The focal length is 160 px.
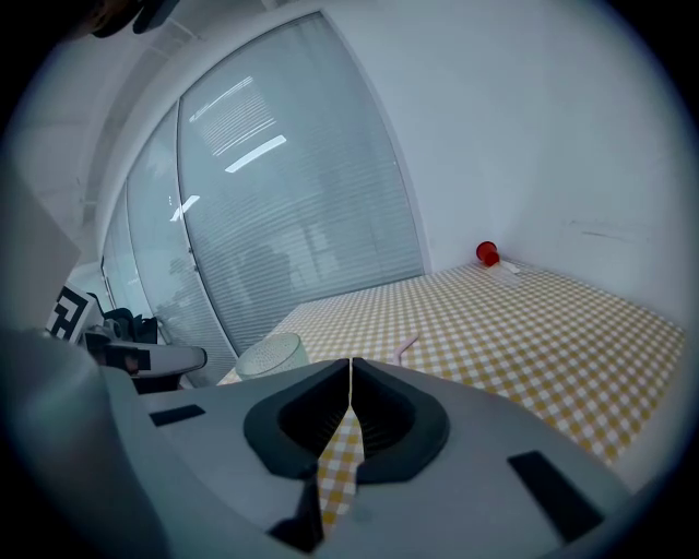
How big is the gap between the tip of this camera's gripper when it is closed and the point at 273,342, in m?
0.114

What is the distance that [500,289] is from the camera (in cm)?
29.0

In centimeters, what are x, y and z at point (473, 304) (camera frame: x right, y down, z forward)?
(24.6, 5.0, 28.5)

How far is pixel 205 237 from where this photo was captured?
65.9 cm

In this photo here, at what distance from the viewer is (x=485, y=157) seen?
1.270ft

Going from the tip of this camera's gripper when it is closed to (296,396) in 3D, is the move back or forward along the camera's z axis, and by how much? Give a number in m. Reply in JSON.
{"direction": "back", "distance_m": 0.051}

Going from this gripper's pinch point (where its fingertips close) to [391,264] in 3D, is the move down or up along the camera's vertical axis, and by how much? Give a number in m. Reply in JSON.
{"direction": "up", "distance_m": 0.105}

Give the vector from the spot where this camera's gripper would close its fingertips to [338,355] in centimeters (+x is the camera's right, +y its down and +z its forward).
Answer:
(-1.5, 8.1, 16.8)

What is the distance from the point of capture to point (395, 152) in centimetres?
46.4

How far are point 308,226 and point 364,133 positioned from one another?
1.287 ft

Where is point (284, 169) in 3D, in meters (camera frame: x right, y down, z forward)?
(-0.252, -0.418, 0.538)

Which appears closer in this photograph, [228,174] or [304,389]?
[304,389]

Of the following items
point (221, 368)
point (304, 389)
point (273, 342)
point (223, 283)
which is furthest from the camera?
point (221, 368)

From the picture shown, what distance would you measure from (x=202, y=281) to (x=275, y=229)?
0.570 meters

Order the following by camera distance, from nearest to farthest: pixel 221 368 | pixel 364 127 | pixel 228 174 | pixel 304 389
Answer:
pixel 304 389 < pixel 364 127 < pixel 228 174 < pixel 221 368

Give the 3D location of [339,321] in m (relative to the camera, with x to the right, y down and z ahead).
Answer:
(-0.029, 0.106, 0.405)

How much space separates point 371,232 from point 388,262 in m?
0.123

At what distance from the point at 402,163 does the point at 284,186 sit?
43.4 centimetres

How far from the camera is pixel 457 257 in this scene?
1.702 ft

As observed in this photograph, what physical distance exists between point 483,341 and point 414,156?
22.04 inches

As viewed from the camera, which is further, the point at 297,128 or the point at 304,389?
the point at 297,128

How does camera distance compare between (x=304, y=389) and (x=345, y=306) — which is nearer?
(x=304, y=389)

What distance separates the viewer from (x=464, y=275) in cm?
43.3

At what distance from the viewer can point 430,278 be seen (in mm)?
501

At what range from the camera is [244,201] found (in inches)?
23.20

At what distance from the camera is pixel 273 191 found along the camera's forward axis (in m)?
0.567

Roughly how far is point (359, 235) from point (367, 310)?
282mm
